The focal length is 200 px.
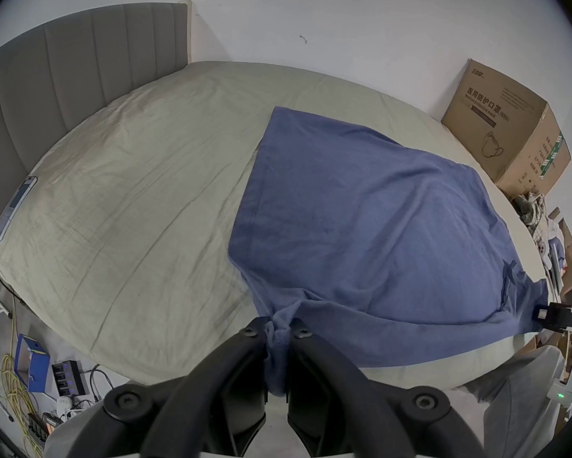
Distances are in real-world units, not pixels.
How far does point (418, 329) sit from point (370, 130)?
0.377m

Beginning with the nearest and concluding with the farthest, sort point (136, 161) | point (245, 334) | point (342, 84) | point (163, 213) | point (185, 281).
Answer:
point (245, 334), point (185, 281), point (163, 213), point (136, 161), point (342, 84)

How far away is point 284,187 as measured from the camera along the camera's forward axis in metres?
0.246

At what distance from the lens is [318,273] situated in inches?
7.27

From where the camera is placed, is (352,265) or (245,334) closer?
(245,334)

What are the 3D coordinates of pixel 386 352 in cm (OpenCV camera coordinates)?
(9.1, 11.0, 14.7)

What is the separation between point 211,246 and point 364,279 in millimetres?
151

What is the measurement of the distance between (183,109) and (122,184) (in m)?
0.252

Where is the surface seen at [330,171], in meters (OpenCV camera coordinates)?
(0.064, -0.083, 0.281)

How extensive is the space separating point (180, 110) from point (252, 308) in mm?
426

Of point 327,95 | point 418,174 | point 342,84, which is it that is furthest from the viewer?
point 342,84

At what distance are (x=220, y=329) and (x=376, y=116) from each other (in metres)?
0.648

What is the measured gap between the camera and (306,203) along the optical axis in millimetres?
235

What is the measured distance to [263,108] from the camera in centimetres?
39.4

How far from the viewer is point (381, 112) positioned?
0.560 meters

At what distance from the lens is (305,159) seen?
0.951 feet

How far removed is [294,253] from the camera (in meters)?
0.193

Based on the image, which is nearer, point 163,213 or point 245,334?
point 245,334

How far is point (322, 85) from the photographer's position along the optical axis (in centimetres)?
63.6

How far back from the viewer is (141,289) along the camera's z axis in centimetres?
14.4

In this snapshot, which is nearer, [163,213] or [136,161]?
[163,213]

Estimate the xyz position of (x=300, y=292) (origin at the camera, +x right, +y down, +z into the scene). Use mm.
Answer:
(13, 54, 168)

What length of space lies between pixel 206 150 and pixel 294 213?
0.550 ft
